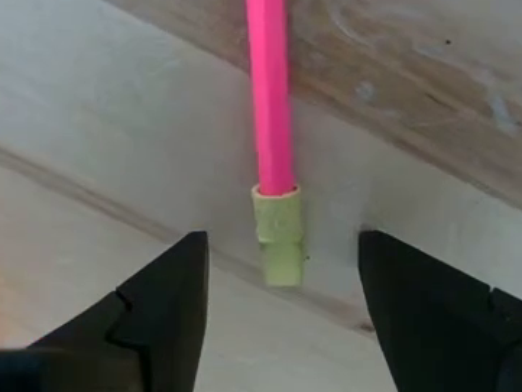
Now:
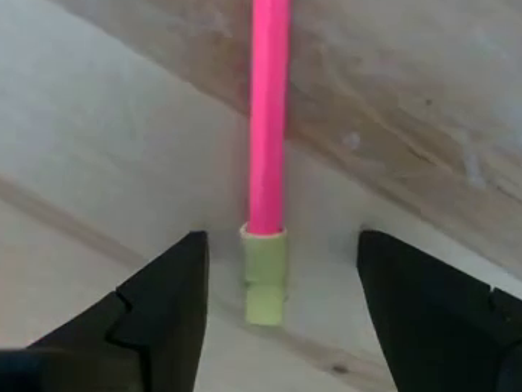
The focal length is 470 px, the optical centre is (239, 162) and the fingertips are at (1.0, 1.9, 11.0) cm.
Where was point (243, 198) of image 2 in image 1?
[253, 158]
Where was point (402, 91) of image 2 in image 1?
[417, 33]
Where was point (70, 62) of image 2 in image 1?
[67, 33]
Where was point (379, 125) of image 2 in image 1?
[393, 71]
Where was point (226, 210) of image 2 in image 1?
[239, 173]
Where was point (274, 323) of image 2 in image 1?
[293, 284]
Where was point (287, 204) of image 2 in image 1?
[298, 162]
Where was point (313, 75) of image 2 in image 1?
[316, 23]
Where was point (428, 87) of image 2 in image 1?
[446, 26]
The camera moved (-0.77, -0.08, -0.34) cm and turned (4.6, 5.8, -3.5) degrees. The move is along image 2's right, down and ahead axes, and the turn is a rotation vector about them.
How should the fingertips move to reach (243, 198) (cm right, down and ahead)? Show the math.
Match in image 1: (253, 158)
Lens distortion: small
With the camera's turn undone = (253, 158) rotated by (-4.6, -5.8, 3.5) degrees = (204, 195)
Shift in x = 204 - 243 = -39 px
Pixels from centre = 204 - 239 = -35 px
Depth = (focal length * move right - pixels from centre * move ahead) / shift = (470 * (-0.77) - (-35) * (-0.34)) / (-39) = (-361.9 - 11.9) / (-39) = -373.8 / (-39) = 9.6 cm
Right of the camera = (x - centre x) * depth / focal length = (243 - 239) * 9.6 / 470 = 0.1 cm
Down from the camera = (y - centre y) * depth / focal length = (198 - 162) * 9.6 / 470 = 0.7 cm
Offset = (right, down, depth) - fingertips = (0.1, 0.7, 9.6) - (1.0, 1.9, 11.0) = (-0.9, -1.2, -1.4) cm
Between the fingers? maybe
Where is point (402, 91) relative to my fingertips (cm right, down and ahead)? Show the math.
Match in image 1: (417, 33)
Lens distortion: small
With the camera's turn undone = (417, 33) rotated by (-4.6, -5.8, 3.5) degrees = (368, 85)
Shift in x = 368 - 402 = -34 px
Pixels from centre = 368 - 239 = 129 px
Depth = (focal length * move right - pixels from centre * move ahead) / shift = (470 * (-0.77) - 129 * (-0.34)) / (-34) = (-361.9 - (-43.86)) / (-34) = -318.04 / (-34) = 9.4 cm
Right of the camera = (x - centre x) * depth / focal length = (402 - 239) * 9.4 / 470 = 3.3 cm
Down from the camera = (y - centre y) * depth / focal length = (91 - 162) * 9.4 / 470 = -1.4 cm
Offset = (right, down, depth) - fingertips = (3.3, -1.4, 9.4) - (1.0, 1.9, 11.0) = (2.3, -3.3, -1.6) cm
Between the fingers? no
